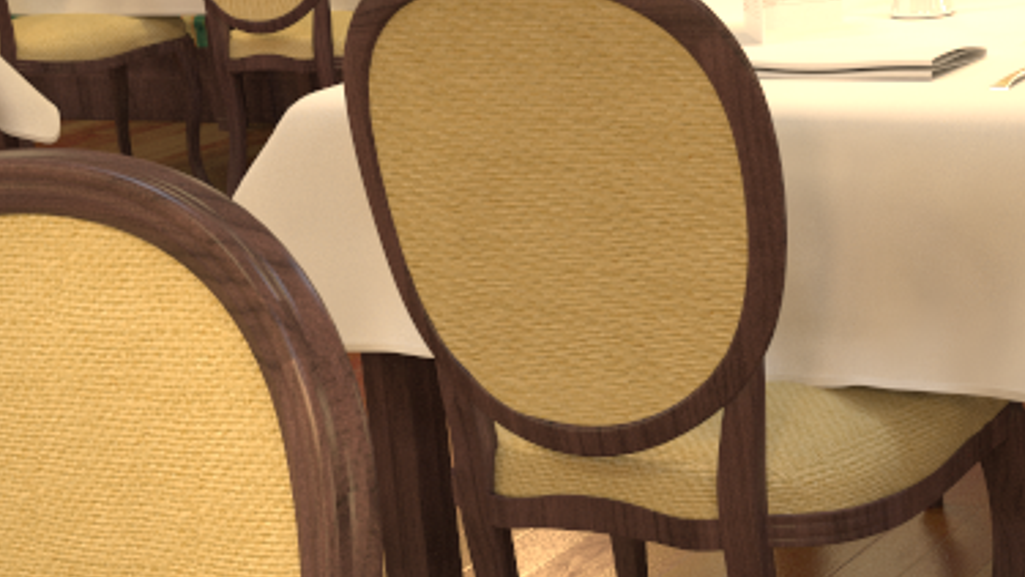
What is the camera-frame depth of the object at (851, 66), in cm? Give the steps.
Edge pixels: (749, 59), (984, 54)
Actual size across the view ≈ 24.3 cm
Size in pixels = √((984 − 749)² + (59 − 54)²) = 235 px
Focal length ≈ 2420 px
Distance from the camera = focal length × actual size / size in pixels = 2420 × 24.3 / 235 = 250.2 cm
